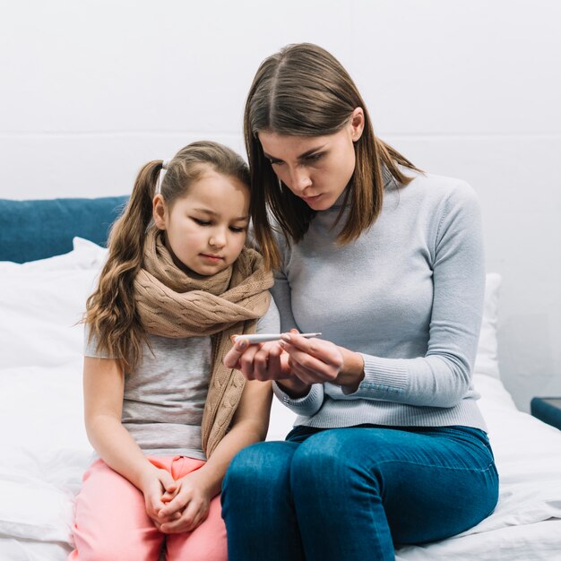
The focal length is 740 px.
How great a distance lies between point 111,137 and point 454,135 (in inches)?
43.3

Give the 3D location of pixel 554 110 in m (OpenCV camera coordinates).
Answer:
(0.89, -0.55, 2.41)

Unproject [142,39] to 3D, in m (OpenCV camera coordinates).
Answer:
(-0.43, -0.74, 2.29)

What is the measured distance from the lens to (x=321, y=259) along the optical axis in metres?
1.37

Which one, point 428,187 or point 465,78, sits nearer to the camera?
point 428,187

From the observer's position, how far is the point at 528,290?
8.18 ft

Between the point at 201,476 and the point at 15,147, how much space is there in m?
1.49

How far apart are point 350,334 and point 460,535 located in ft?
1.23

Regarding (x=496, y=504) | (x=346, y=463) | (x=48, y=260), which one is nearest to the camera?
(x=346, y=463)

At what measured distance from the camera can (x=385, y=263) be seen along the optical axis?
1.31 metres

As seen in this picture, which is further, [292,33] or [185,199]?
[292,33]

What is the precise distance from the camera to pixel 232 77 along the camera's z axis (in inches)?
92.0

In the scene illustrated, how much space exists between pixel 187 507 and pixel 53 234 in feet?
3.94

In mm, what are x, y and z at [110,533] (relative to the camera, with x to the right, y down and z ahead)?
(-258, 385, 1126)

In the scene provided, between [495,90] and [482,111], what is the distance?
77mm

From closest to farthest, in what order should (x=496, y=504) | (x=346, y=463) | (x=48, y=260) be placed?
(x=346, y=463) → (x=496, y=504) → (x=48, y=260)

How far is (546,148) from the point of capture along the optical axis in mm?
2418

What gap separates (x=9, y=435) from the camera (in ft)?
5.00

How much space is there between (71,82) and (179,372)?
1.31 m

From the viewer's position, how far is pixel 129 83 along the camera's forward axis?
231 cm

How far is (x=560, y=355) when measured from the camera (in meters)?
2.51

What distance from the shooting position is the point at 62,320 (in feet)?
6.38

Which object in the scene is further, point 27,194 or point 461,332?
point 27,194
